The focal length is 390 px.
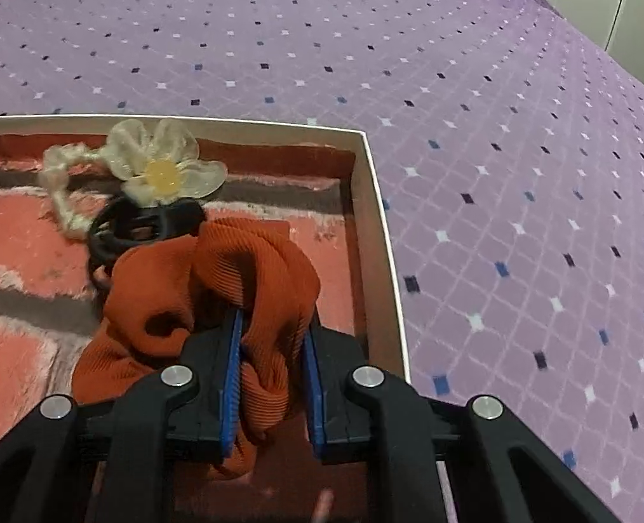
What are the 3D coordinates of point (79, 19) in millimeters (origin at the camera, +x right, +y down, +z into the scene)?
(-292, -292, 344)

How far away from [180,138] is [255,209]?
2.06 inches

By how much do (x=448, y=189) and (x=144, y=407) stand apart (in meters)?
0.20

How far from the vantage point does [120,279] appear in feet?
0.32

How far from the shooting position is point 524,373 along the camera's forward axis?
0.515 feet

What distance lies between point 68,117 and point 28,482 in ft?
0.65

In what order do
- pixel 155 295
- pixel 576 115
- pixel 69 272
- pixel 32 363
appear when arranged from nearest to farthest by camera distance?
pixel 155 295 → pixel 32 363 → pixel 69 272 → pixel 576 115

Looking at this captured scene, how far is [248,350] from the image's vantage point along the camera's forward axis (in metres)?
0.09

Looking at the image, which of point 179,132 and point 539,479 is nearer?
point 539,479

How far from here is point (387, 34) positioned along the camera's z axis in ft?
1.22

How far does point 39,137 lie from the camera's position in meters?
0.18

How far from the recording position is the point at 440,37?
1.293ft

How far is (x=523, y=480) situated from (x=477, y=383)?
0.335ft

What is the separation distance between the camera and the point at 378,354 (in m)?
0.14

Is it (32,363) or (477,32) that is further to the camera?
(477,32)

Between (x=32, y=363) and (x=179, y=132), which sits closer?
(x=32, y=363)

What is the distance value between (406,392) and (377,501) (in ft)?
0.08

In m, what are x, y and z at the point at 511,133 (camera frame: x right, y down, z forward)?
(0.155, -0.095, 0.276)

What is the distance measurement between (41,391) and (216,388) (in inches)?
3.96

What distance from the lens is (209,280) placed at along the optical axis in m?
0.10

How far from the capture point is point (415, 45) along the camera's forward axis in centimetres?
36.2

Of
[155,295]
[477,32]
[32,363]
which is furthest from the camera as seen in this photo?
[477,32]

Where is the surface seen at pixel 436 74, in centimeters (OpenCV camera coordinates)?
(11.1, -16.6, 32.2)
